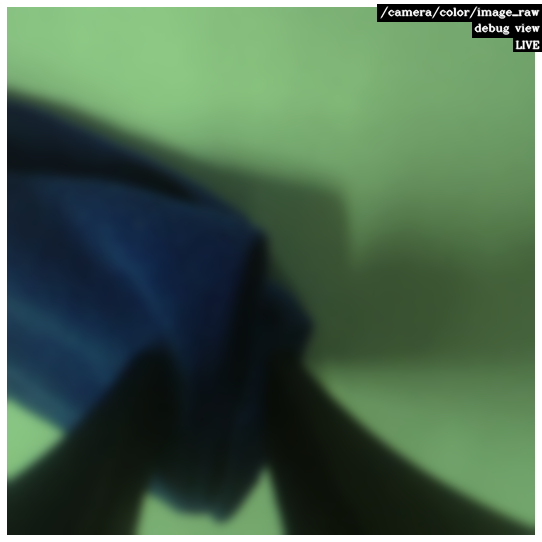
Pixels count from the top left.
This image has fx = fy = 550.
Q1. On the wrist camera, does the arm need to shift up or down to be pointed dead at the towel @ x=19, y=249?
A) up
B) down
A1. A

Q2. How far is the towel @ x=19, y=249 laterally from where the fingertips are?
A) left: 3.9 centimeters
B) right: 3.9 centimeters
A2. A

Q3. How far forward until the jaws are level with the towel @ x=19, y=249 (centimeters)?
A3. 0.7 centimeters.

